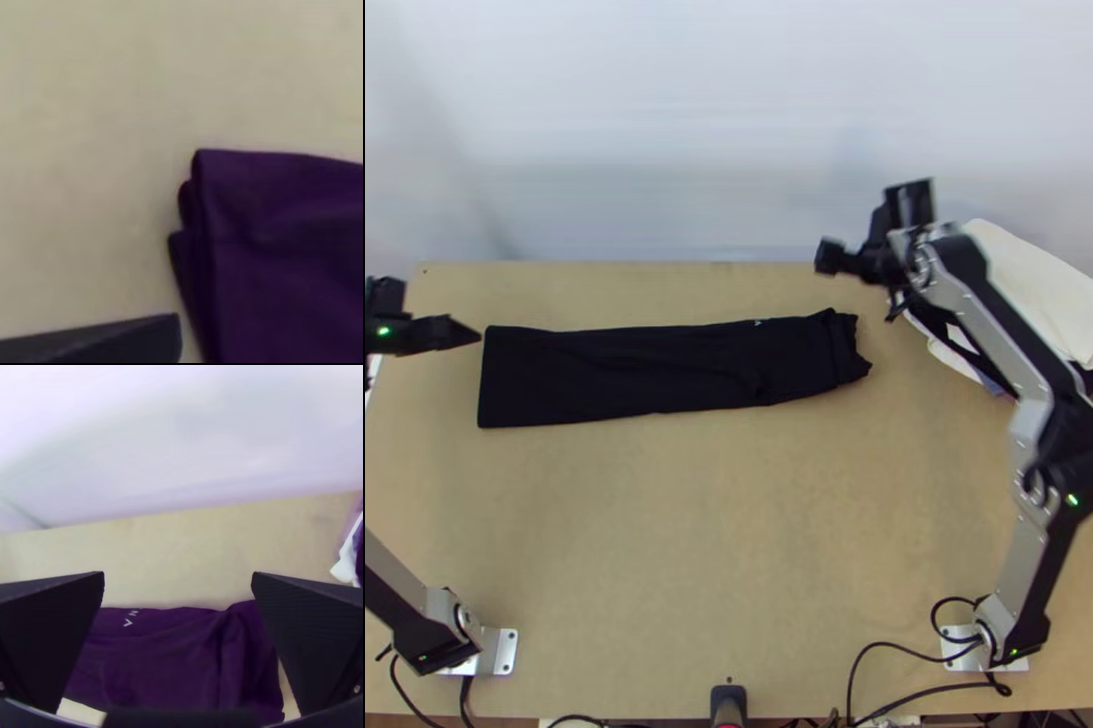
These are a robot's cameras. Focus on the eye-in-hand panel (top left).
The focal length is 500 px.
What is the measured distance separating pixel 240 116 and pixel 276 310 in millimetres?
97

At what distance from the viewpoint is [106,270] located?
0.674 ft

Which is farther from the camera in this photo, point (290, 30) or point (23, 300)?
point (290, 30)

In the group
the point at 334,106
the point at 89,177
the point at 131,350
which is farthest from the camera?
the point at 334,106

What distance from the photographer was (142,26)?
0.818ft

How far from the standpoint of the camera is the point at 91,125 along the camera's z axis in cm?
22.5

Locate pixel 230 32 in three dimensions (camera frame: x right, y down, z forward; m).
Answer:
(0.024, -0.081, 0.262)

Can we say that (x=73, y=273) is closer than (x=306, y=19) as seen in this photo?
Yes

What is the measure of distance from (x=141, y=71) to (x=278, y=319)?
5.29 inches

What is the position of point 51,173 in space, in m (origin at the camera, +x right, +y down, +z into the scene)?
(-0.058, -0.004, 0.214)

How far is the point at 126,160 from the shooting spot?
0.735ft

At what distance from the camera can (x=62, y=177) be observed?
0.214 m

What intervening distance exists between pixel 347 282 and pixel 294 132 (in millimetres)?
81

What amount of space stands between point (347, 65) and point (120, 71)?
0.135m

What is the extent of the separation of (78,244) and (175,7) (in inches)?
5.34

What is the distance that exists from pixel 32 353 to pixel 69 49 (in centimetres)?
19.3

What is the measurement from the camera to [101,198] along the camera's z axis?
0.706 ft

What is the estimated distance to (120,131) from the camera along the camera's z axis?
228 mm

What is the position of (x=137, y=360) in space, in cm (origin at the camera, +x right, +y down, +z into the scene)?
(-1.0, 3.3, 8.8)

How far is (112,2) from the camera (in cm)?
25.0

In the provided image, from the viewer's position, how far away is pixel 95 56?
237mm

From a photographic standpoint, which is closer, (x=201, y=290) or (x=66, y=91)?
(x=201, y=290)

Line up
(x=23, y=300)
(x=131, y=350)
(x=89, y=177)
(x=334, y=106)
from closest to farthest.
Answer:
(x=131, y=350), (x=23, y=300), (x=89, y=177), (x=334, y=106)
